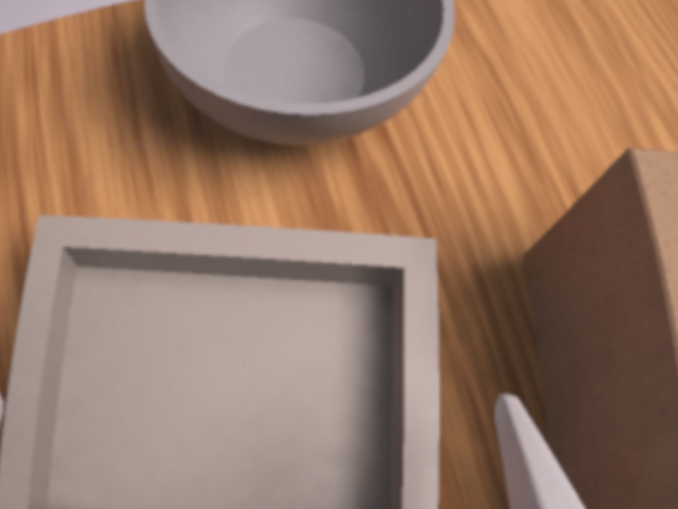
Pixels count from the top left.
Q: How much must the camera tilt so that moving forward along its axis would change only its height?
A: 23 degrees
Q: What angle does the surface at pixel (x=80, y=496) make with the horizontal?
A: 0 degrees
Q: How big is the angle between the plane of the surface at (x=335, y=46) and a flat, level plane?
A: 0 degrees
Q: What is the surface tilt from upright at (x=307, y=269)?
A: 2 degrees
